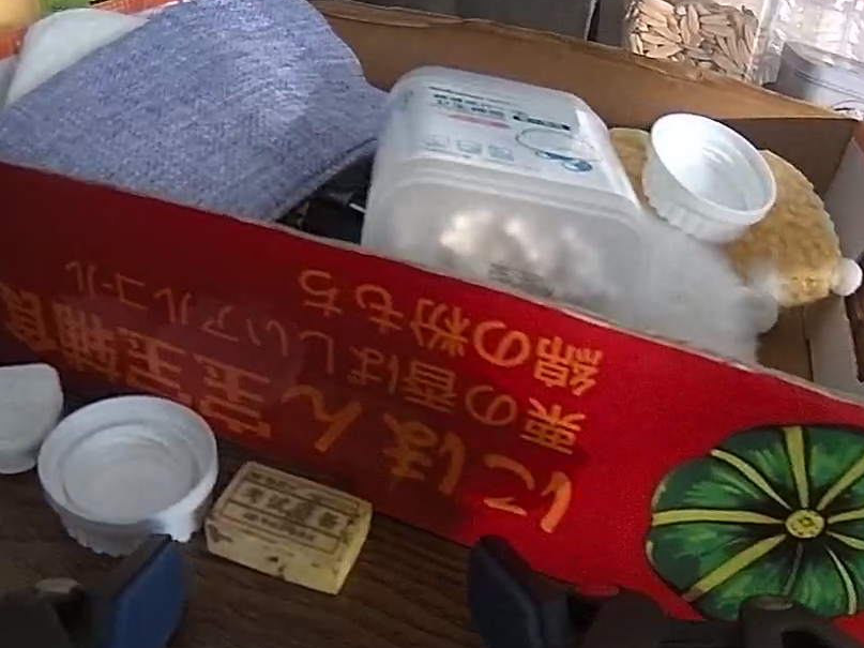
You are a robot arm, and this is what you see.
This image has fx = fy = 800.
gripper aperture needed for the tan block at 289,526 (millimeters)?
about 23 millimeters

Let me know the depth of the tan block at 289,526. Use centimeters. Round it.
about 17 centimeters

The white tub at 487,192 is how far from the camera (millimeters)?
about 156 millimeters

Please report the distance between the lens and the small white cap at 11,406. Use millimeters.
about 193 millimeters

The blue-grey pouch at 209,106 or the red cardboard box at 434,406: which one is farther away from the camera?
the blue-grey pouch

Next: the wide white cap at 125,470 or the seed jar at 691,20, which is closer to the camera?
the wide white cap

